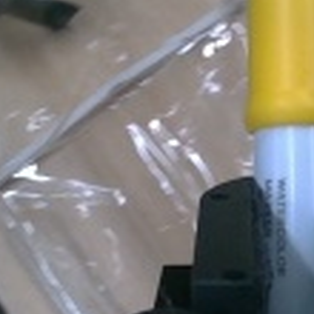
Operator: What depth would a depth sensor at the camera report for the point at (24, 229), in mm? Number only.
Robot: 367
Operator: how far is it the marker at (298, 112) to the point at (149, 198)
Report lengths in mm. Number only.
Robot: 263
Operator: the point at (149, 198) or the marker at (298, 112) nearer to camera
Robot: marker at (298, 112)
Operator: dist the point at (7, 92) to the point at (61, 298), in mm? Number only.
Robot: 136
